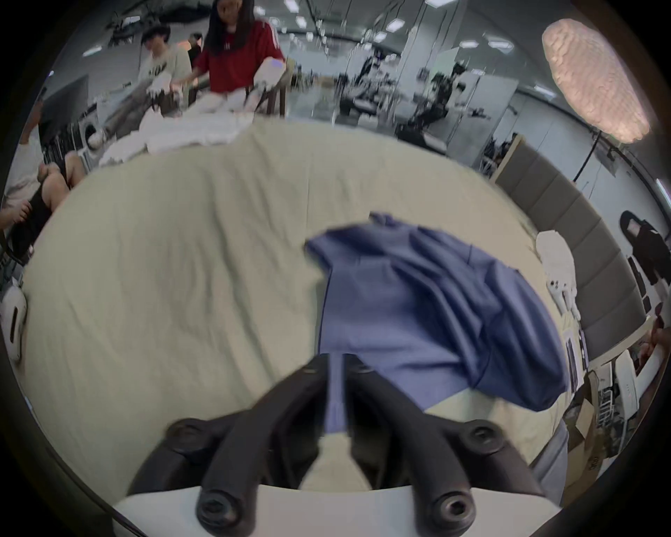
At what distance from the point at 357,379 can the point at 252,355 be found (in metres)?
0.160

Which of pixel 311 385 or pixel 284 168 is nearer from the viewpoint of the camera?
pixel 311 385

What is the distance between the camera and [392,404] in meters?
0.061

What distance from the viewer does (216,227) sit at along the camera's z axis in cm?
28.4

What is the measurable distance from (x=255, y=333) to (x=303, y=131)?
0.746 m

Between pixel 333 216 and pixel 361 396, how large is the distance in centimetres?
32.6

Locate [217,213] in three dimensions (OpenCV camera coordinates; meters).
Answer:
(-0.209, -0.098, 0.302)

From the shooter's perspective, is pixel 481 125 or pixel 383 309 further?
pixel 481 125

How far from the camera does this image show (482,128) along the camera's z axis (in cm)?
172.6

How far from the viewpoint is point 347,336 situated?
8.90 inches

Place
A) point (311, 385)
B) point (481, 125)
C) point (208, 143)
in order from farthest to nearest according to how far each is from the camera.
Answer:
point (481, 125)
point (208, 143)
point (311, 385)

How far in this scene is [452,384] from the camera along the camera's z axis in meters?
0.212

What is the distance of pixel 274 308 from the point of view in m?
0.233

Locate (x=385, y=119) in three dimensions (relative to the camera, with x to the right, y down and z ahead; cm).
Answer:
(94.6, -287.1, 303.4)

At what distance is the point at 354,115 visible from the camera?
9.432ft

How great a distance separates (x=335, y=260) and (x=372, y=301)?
79 millimetres

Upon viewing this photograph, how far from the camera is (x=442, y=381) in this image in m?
0.213

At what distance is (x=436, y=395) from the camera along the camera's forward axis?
0.661ft

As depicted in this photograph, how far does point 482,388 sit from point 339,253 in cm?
30.7

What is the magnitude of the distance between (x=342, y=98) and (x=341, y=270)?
408.4 cm

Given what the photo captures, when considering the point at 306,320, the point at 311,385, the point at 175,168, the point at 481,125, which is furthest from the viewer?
the point at 481,125

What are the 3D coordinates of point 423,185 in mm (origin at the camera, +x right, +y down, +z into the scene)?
(277, -268, 558)

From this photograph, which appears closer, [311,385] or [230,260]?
[311,385]
